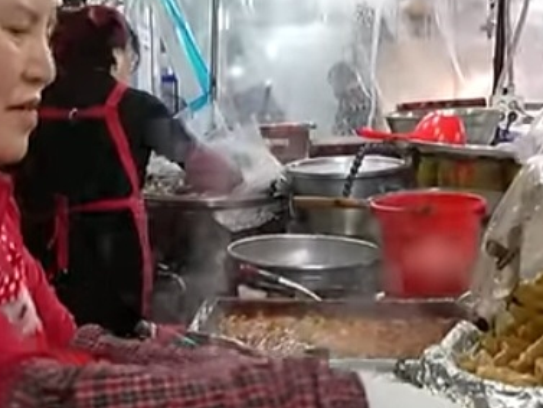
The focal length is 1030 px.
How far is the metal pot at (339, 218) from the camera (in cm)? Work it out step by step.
Opposite edges: (290, 213), (375, 221)
Actual size ≈ 16.1 cm
Size in the image = √((375 − 290)² + (221 − 213)²) = 85 px
Distance = focal length × actual size / size in the image = 1030 × 16.1 / 85 = 195.1 cm
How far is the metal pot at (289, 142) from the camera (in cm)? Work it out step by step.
Opposite edges: (259, 128), (313, 128)
Actual size ≈ 16.3 cm
Size in the image = 313 − 259 = 54 px
Distance = focal length × actual size / size in the image = 1030 × 16.3 / 54 = 310.9 cm
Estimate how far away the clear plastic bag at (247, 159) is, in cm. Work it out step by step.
Opposite edges: (227, 128), (264, 191)
Actual size ≈ 16.5 cm
Size in the image = √((264 − 227)² + (191 − 128)²) = 73 px
Distance = focal length × actual size / size in the image = 1030 × 16.5 / 73 = 232.8 cm
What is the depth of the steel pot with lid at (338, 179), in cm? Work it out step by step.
Opposite edges: (283, 179), (410, 176)
Actual size ≈ 26.6 cm
Size in the image = √((410 − 283)² + (179 − 176)²) = 127 px
Distance = focal length × actual size / size in the image = 1030 × 26.6 / 127 = 215.7 cm
